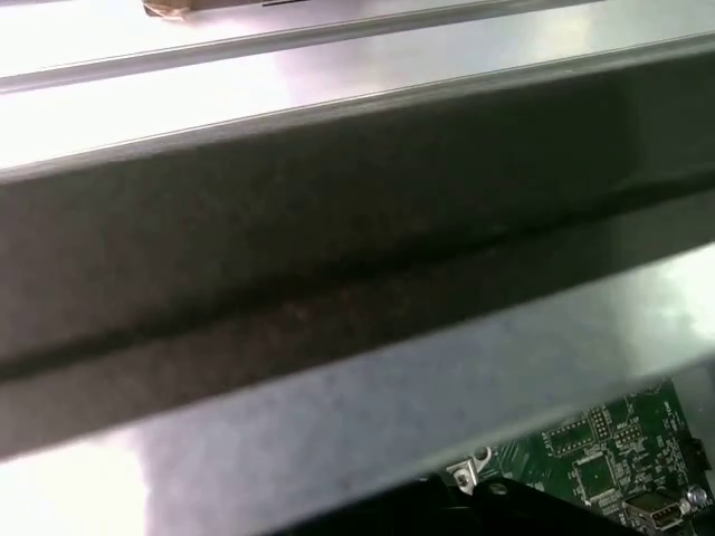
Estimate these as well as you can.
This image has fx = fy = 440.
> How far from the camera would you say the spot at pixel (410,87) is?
0.22 m
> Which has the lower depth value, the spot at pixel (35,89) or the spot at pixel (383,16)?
the spot at pixel (35,89)
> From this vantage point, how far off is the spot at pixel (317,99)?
0.21 m
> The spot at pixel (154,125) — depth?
0.19 m
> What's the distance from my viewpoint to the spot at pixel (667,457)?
0.19 m
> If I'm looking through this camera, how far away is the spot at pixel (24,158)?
0.18 m
